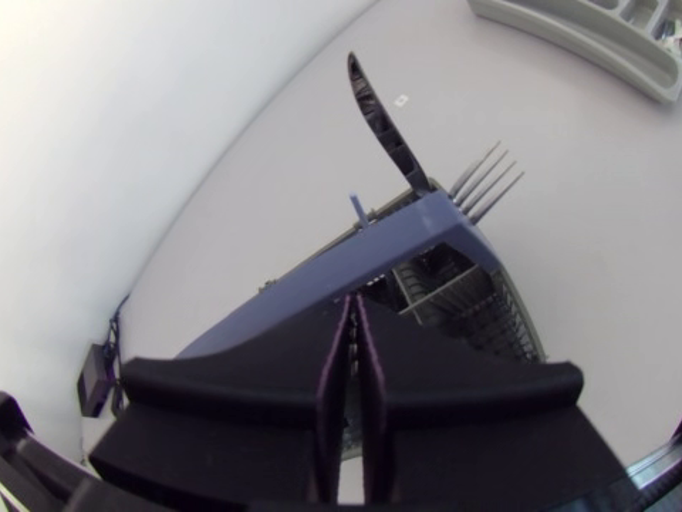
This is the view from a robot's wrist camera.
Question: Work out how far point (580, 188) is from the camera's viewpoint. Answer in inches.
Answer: 9.9 inches

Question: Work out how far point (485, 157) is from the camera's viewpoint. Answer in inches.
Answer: 12.4 inches

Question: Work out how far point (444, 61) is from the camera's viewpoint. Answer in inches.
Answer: 15.0 inches

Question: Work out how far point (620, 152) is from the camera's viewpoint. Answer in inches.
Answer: 9.1 inches

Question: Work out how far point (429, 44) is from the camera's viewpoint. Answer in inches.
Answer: 16.0 inches

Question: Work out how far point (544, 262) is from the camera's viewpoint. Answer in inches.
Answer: 10.2 inches

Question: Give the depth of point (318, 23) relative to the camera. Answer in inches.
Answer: 20.1 inches

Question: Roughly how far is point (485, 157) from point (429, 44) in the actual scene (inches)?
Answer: 9.3 inches

